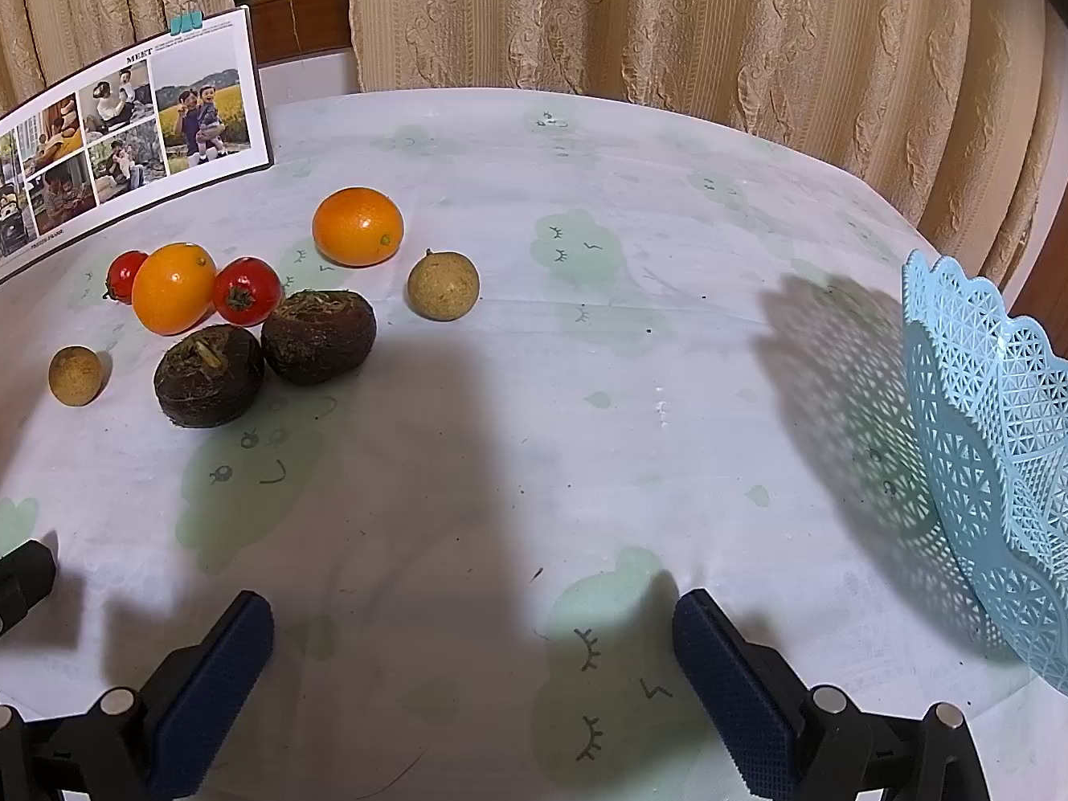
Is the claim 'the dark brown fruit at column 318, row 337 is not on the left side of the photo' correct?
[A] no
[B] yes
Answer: A
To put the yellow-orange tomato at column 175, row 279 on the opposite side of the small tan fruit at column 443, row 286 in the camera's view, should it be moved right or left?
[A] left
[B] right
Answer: B
